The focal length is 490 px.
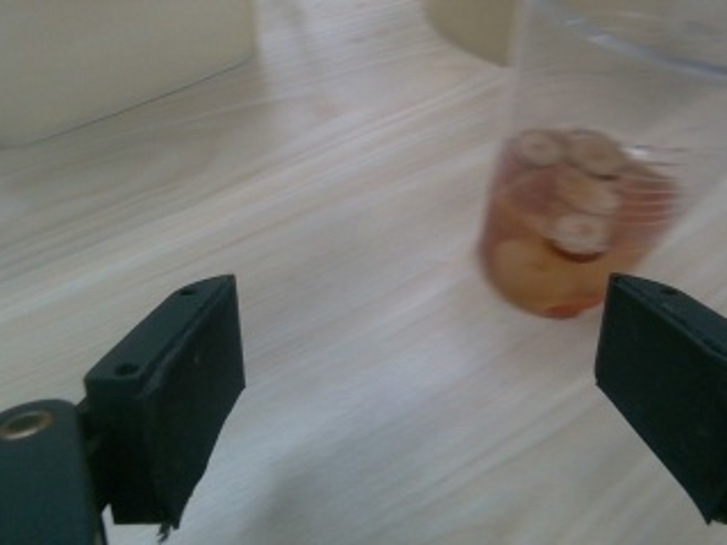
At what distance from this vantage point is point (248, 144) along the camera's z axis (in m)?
0.209

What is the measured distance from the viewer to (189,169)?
199mm

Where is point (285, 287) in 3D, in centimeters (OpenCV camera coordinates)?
(-2.6, 0.5, 16.7)

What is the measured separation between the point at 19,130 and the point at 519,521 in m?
0.230

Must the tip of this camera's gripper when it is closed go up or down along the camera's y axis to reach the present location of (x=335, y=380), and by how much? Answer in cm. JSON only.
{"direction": "down", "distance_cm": 2.6}

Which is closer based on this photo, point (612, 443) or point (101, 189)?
point (612, 443)

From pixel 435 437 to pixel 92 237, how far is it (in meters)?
0.137

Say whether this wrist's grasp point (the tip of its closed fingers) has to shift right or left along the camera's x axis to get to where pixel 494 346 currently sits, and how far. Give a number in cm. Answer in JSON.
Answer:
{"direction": "right", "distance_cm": 3.0}

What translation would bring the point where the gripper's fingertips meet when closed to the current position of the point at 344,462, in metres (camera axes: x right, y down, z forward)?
(-0.017, 0.045, 0.021)

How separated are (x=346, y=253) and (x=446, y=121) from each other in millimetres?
90

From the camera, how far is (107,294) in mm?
163

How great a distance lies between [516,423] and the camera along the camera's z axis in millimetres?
141

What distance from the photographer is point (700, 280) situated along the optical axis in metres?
0.174

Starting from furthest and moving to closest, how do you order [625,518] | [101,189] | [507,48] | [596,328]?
[507,48], [101,189], [596,328], [625,518]

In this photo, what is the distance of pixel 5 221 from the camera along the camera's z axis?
0.590ft

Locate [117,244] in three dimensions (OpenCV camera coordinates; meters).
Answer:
(-0.088, -0.010, 0.175)

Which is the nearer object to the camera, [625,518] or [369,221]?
[625,518]

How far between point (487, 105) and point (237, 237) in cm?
13.5

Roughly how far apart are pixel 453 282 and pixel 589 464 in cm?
6.9

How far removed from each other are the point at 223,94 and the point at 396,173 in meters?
0.094

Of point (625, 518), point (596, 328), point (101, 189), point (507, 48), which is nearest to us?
point (625, 518)

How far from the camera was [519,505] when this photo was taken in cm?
12.8

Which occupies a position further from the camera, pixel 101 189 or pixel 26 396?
pixel 101 189

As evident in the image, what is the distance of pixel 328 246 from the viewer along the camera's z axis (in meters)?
0.178

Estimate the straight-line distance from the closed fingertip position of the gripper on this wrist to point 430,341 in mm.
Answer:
48

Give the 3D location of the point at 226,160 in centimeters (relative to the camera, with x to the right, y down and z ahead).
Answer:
(-5.7, -4.6, 20.3)

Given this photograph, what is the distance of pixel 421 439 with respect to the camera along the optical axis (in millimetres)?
138
